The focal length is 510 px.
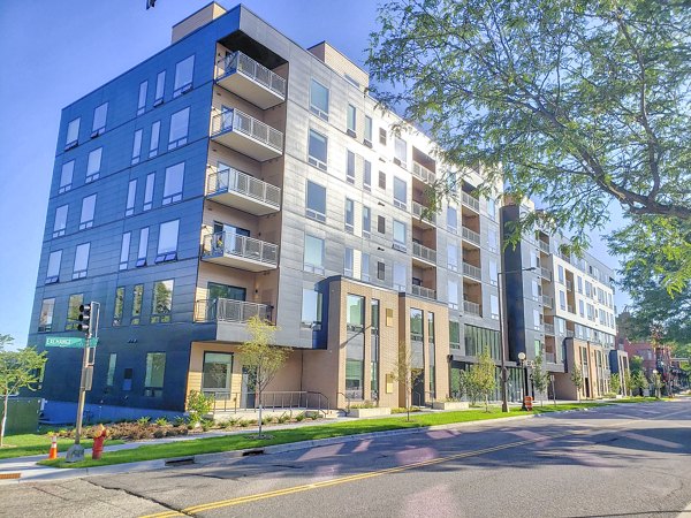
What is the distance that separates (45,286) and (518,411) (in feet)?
106

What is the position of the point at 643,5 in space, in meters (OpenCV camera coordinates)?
(6.09, -5.20, 10.52)

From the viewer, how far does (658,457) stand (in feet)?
46.8

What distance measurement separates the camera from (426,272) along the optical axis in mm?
40969

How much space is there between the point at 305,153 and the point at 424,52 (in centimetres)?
1540

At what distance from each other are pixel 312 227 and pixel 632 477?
21.3 metres

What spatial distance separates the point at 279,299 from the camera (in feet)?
88.1

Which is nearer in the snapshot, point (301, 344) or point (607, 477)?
point (607, 477)

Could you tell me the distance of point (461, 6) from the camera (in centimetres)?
1375

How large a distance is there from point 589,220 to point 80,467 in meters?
15.0

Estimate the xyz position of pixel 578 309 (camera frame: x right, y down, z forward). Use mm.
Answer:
(30299, 6509, 66750)

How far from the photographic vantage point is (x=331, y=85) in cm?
3288

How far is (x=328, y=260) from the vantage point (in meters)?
30.5

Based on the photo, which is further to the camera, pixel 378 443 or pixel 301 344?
pixel 301 344

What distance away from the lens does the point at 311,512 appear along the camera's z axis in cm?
791

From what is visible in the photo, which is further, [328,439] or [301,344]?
[301,344]

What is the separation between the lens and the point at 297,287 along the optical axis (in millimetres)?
28094

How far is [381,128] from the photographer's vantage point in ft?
121

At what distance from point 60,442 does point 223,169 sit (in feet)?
48.5

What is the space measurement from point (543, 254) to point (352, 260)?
3612 cm

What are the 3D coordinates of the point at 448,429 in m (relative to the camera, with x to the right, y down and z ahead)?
(4.36, 7.24, 21.75)

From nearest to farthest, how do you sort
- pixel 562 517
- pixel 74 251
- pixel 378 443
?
pixel 562 517 < pixel 378 443 < pixel 74 251

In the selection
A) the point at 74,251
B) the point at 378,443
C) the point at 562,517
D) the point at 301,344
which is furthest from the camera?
the point at 74,251
